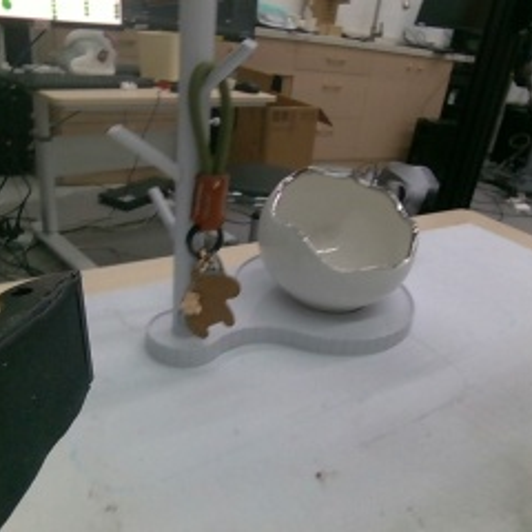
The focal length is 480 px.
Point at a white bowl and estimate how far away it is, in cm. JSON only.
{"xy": [338, 231], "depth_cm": 46.2}
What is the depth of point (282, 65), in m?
2.81
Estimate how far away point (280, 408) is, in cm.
32.3
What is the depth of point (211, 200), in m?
0.30
